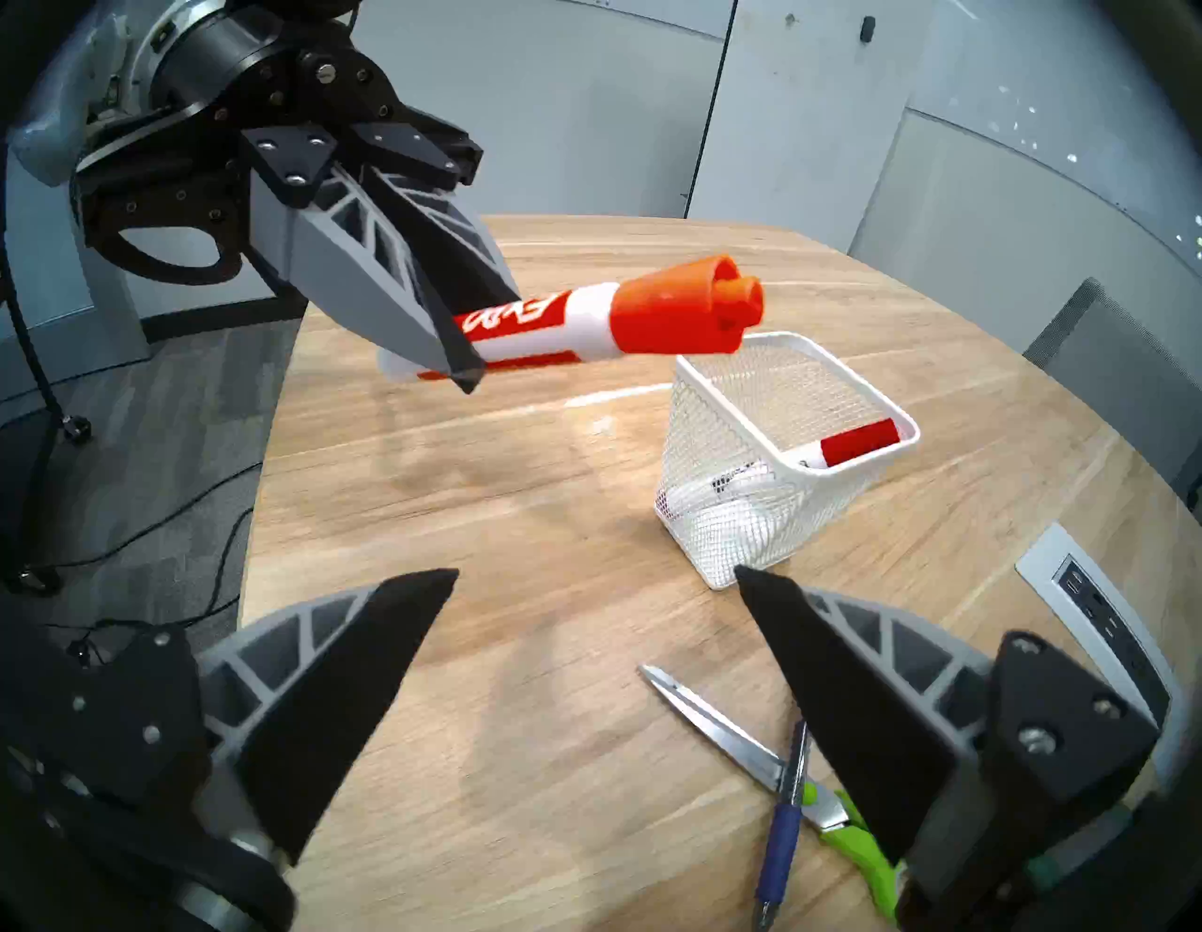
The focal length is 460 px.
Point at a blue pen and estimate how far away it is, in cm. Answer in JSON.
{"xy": [786, 820], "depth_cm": 15.6}
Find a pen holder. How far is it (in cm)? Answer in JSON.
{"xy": [715, 496], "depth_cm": 21.8}
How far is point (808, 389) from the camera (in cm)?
25.4
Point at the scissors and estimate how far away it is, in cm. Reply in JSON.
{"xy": [828, 810], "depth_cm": 16.6}
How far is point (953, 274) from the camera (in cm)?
213.1
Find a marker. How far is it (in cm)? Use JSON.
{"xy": [698, 306], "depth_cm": 7.9}
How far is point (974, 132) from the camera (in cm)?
179.0
